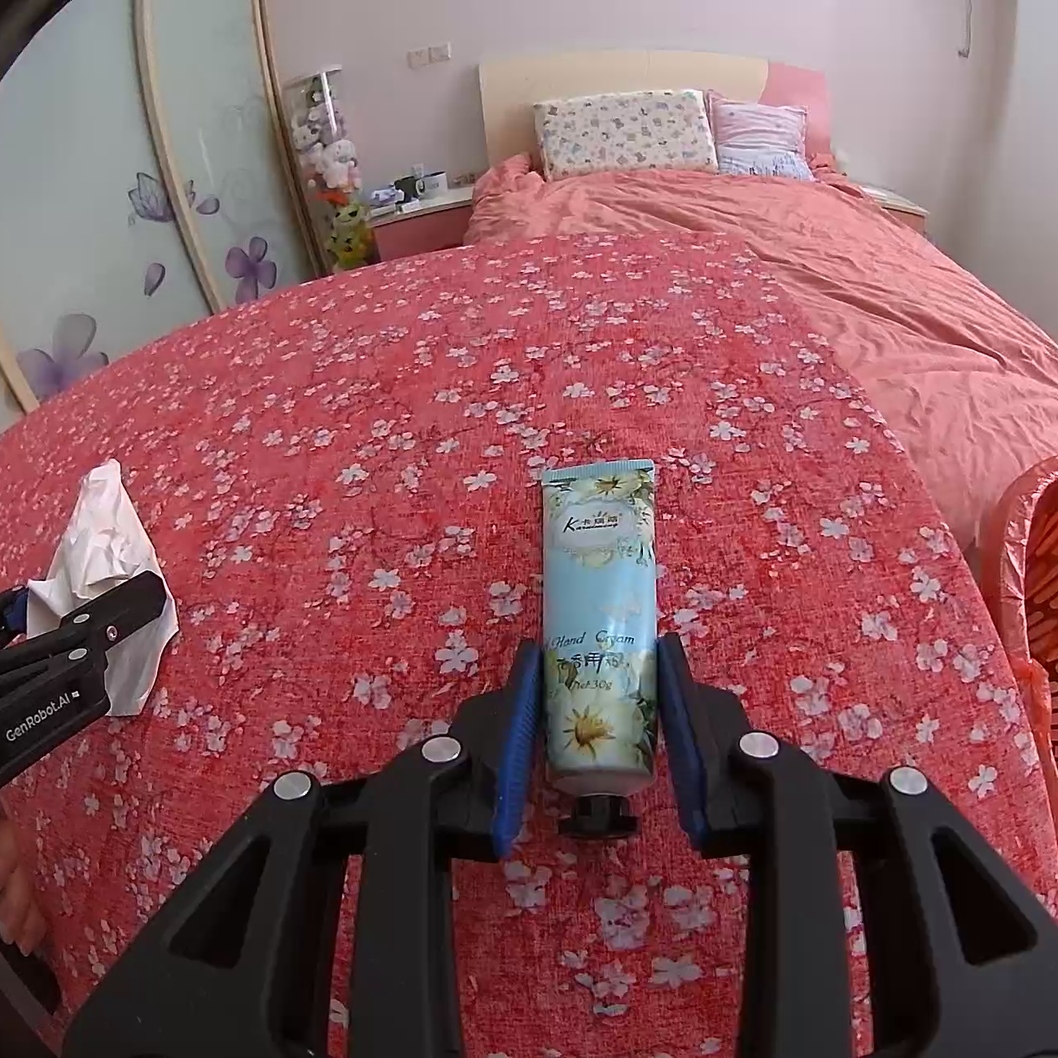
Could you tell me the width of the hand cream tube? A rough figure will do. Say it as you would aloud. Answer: One inch.
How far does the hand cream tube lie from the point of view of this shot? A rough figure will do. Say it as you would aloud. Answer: Five inches.
